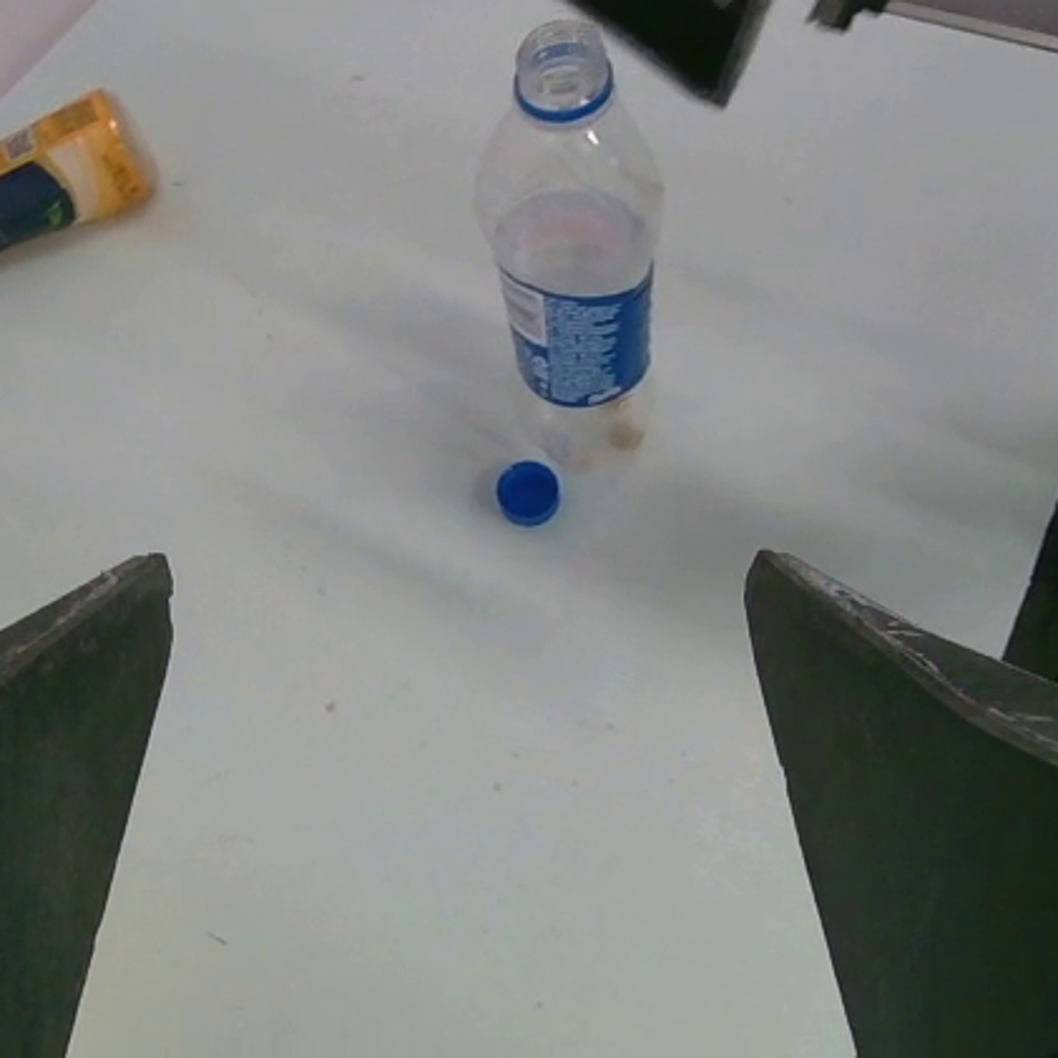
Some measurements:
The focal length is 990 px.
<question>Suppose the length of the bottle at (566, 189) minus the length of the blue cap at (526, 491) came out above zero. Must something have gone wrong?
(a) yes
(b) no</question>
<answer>(b) no</answer>
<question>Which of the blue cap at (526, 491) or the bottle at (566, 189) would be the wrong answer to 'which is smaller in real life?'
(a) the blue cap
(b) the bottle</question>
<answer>(b) the bottle</answer>
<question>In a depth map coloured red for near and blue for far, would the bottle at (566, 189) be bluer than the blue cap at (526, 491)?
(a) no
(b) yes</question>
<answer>(a) no</answer>
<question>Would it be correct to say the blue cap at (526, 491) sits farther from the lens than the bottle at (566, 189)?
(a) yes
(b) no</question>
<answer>(a) yes</answer>
